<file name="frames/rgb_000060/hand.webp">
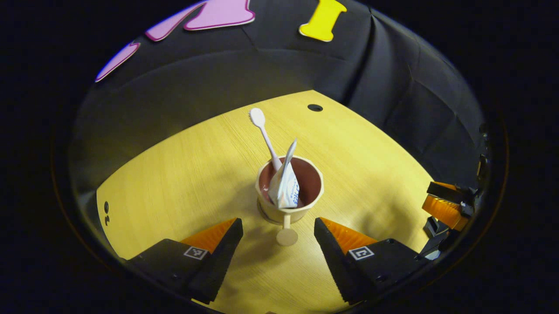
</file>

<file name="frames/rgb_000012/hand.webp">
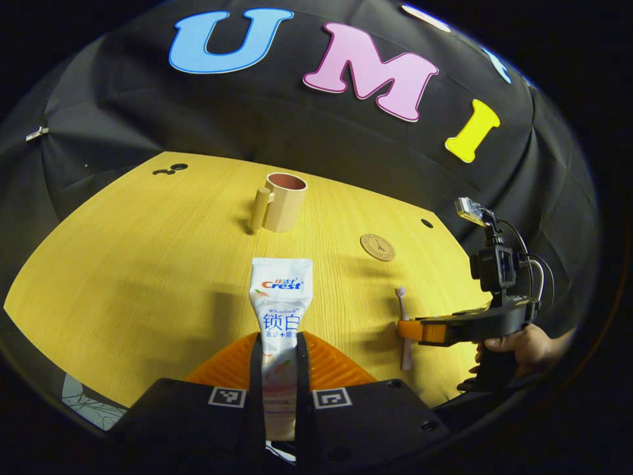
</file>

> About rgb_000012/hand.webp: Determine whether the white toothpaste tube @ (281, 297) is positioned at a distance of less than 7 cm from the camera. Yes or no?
no
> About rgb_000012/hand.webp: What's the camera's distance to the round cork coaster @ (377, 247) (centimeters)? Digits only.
47.2
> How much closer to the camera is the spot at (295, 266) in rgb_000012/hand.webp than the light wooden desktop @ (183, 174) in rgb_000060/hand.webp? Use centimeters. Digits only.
11.8
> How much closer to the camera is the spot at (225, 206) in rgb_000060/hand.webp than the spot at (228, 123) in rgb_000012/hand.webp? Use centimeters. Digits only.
25.4
